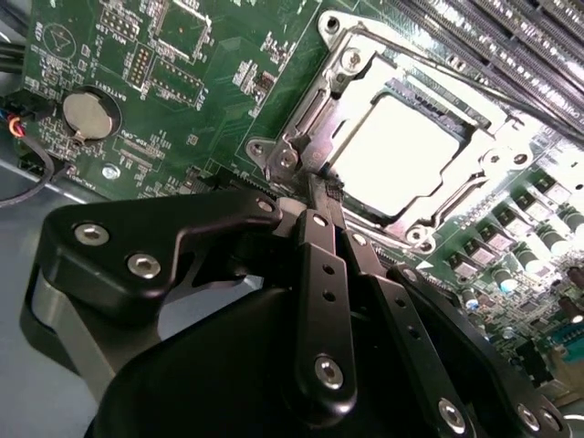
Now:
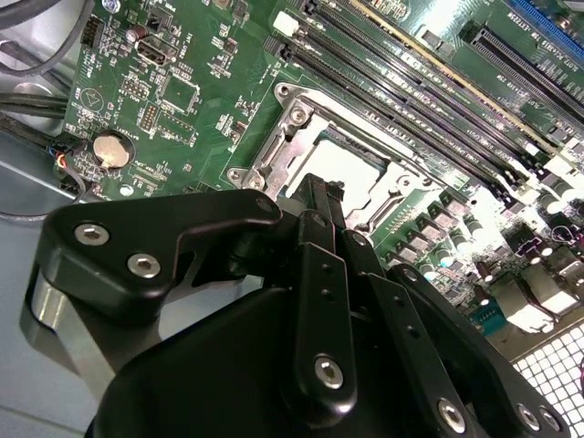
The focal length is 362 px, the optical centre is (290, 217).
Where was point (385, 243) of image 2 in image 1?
[451, 242]
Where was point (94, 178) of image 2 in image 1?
[68, 155]
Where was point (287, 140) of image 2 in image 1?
[334, 98]
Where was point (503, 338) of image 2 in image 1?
out of view
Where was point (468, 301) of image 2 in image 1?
[549, 316]
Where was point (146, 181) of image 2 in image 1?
[137, 159]
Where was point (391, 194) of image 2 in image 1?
[470, 176]
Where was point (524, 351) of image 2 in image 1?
out of view
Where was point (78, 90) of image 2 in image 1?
[38, 27]
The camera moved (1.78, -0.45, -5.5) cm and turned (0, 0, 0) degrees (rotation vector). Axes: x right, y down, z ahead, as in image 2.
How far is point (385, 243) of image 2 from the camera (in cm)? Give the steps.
Same point in image 1: (451, 242)
Lens distortion: small
Corrected for the turn = (451, 242) rotated by (0, 0, 0) degrees = (451, 242)
Disparity in x = 451 - 385 = 66 px
Pixels from centre = 451 - 290 = 161 px
Depth = (focal length · move right - pixels from centre · move ahead) / disparity = (362 · 1.78 - 161 · (-5.5)) / 66 = (644.36 - (-885.5)) / 66 = 1529.86 / 66 = 23.2 cm
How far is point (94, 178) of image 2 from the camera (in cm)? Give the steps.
Same point in image 1: (68, 155)
Lens distortion: small
Corrected for the turn = (68, 155) rotated by (0, 0, 0) degrees = (68, 155)
Disparity in x = 68 - 94 = -26 px
Pixels from centre = 68 - 290 = -222 px
Depth = (focal length · move right - pixels from centre · move ahead) / disparity = (362 · 1.78 - (-222) · (-5.5)) / (-26) = (644.36 - 1221) / (-26) = -576.64 / (-26) = 22.2 cm
